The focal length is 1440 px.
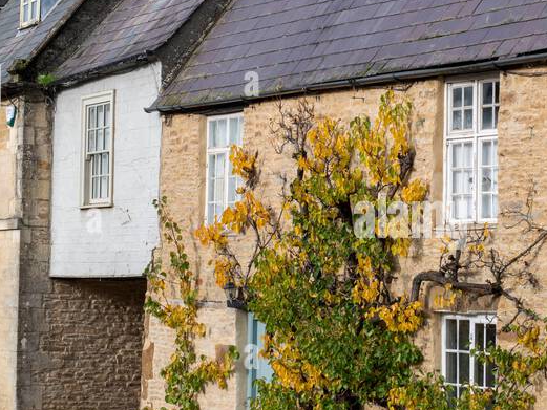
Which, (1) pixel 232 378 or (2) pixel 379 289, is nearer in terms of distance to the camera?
(2) pixel 379 289

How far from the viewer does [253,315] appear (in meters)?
19.3

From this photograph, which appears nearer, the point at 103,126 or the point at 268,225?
the point at 268,225

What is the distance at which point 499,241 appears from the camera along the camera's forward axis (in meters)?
15.6

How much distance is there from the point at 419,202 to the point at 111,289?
10.3m

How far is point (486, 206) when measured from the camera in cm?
1611

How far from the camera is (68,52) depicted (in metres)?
25.4

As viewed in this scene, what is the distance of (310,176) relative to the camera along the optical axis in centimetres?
1754

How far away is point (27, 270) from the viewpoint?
989 inches

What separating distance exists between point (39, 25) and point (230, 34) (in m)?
7.41

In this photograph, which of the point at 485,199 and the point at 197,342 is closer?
the point at 485,199

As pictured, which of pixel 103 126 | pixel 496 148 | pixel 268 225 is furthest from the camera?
pixel 103 126

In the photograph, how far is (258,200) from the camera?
1887 cm

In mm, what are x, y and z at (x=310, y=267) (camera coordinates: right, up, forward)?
(446, -765, 17536)

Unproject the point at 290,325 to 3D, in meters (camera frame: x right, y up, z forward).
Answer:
(0.20, -1.46, 17.43)

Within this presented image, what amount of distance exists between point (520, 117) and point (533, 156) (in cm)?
48

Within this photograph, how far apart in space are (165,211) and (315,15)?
12.2ft

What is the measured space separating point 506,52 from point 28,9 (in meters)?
15.1

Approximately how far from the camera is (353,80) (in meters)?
17.5

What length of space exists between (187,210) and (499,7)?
20.3 ft

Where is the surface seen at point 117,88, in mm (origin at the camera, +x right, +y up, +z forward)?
(-2454, 1833, 23225)

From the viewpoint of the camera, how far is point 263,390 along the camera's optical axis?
1815 centimetres

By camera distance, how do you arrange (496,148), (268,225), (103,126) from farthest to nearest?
(103,126), (268,225), (496,148)
